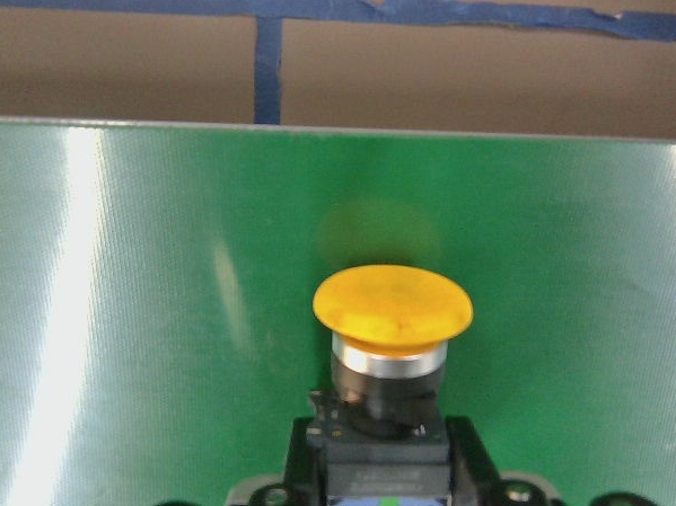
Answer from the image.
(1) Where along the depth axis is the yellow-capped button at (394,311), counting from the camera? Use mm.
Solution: About 133 millimetres
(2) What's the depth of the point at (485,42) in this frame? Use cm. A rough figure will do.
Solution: About 20 centimetres
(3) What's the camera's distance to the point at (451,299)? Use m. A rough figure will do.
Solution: About 0.14 metres
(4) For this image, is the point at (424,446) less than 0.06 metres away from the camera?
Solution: No
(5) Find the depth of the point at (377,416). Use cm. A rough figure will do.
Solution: About 13 centimetres
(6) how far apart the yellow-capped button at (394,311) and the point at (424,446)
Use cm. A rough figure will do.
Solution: About 3 centimetres
